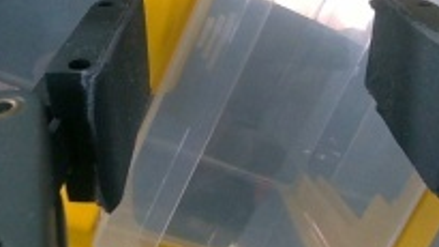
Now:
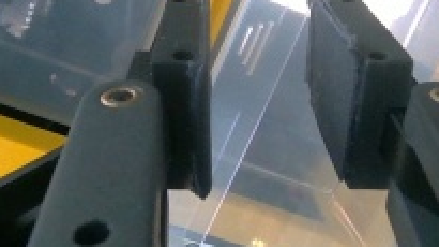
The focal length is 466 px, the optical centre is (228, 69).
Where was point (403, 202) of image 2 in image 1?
on the gripper
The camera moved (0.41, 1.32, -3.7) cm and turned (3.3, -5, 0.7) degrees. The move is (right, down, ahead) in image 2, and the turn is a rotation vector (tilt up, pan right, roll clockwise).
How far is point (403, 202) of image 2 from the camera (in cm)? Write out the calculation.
Match in image 1: it moves with the camera, so can't triangulate
Estimated depth ≈ 8.0 cm
